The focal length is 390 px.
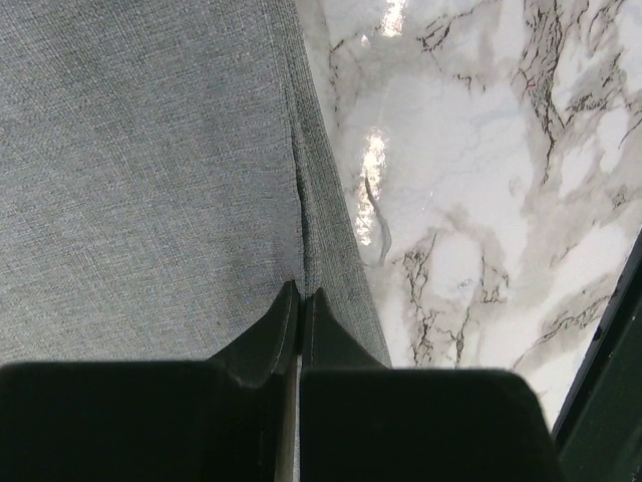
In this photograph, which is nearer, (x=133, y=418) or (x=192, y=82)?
(x=133, y=418)

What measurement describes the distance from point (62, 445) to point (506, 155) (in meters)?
0.174

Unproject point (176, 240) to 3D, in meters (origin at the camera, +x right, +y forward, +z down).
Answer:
(-0.056, 0.149, -0.002)

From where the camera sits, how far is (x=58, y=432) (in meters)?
0.030

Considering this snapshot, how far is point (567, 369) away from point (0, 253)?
279 mm

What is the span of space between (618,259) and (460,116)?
117mm

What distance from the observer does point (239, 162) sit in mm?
140

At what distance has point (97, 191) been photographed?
0.459 ft

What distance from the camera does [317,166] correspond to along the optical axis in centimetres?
14.7

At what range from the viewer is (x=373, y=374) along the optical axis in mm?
33

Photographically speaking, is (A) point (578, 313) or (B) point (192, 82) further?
(A) point (578, 313)

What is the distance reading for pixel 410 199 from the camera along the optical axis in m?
0.166

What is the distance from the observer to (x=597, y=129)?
0.165 meters

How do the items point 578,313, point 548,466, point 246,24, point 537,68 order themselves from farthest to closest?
point 578,313 → point 537,68 → point 246,24 → point 548,466

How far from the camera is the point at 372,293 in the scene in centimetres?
18.2

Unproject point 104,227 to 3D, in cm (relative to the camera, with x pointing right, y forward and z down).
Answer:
(-8.2, 14.5, -0.7)

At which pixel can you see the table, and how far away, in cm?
[482, 151], 16.1 cm

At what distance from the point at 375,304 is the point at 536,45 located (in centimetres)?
12.3
